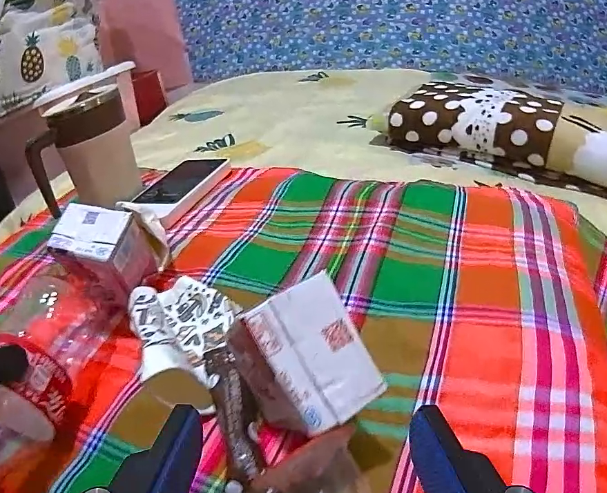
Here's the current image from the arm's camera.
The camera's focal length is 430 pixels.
1. Find the real distance, not the image one, between pixel (x=213, y=244) and pixel (x=418, y=336).
A) 0.090 m
B) 0.182 m
B)
2. distance camera pixel (x=371, y=291)
A) 0.392 m
B) 0.270 m
B)
3. What's the camera's distance to pixel (x=213, y=244)?
A) 0.190 m
B) 0.338 m
B)
4. Estimate the true distance between pixel (x=61, y=491) and pixel (x=371, y=291).
A) 0.311 m
B) 0.219 m
B)
5. Can you tell how far pixel (x=61, y=491) is from the camera?
A) 0.081 m
B) 0.165 m
C) 0.338 m
D) 0.039 m
B)
6. How far from the camera would you say pixel (x=448, y=286) is?
A) 0.116 m
B) 0.263 m
C) 0.394 m
D) 0.175 m
B)
7. Report the depth value at pixel (x=418, y=336).
A) 0.107 m
B) 0.230 m
B)
8. Looking at this photo, what's the depth of pixel (x=59, y=28)?
A) 0.906 m
B) 0.515 m
C) 0.293 m
A)
